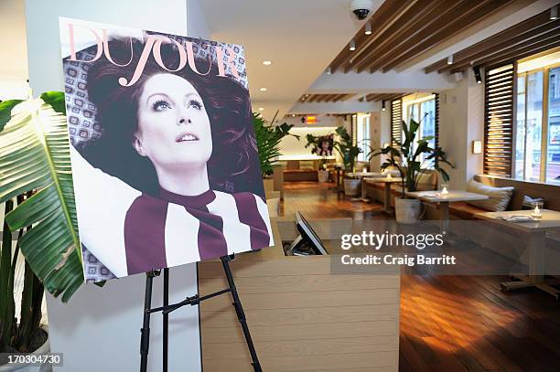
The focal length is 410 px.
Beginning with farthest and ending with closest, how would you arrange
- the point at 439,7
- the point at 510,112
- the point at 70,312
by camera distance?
the point at 510,112 → the point at 439,7 → the point at 70,312

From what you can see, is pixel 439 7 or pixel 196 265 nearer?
pixel 196 265

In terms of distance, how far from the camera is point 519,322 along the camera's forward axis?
319 cm

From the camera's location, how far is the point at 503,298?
12.2ft

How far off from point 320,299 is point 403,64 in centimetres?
540

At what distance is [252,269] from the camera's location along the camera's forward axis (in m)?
2.12

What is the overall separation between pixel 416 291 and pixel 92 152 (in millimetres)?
3389

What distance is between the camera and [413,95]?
9.83m

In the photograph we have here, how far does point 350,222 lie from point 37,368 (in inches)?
93.1

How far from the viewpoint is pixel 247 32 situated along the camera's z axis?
3.56m

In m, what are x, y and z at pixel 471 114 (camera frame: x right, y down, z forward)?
(3.21, -1.19, 6.82)

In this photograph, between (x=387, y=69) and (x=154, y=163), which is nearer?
(x=154, y=163)

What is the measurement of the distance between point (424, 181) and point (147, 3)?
725cm

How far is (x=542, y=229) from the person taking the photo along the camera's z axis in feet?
11.8

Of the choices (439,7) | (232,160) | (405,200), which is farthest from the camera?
(405,200)

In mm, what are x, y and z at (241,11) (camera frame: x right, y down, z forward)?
(-286, -1287, 3002)

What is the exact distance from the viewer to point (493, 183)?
632 cm

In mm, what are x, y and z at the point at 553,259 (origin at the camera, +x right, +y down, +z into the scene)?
(2950, 791, 4402)

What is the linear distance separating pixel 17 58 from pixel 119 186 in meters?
4.96

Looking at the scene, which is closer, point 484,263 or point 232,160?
point 232,160

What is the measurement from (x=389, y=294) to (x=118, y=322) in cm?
137

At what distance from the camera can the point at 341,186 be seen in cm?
1338

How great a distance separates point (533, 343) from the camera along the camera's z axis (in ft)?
9.30
